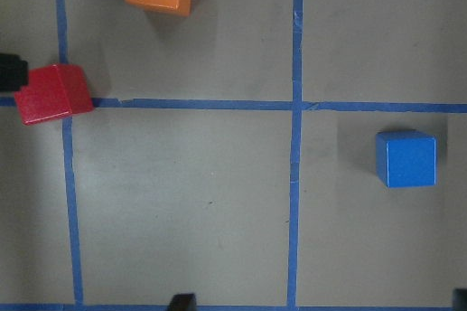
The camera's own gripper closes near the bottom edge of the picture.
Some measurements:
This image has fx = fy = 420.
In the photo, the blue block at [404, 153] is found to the right of the gripper.
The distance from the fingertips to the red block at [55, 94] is 345 mm.
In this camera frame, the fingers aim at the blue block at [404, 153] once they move up.
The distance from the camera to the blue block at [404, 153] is 409 mm.
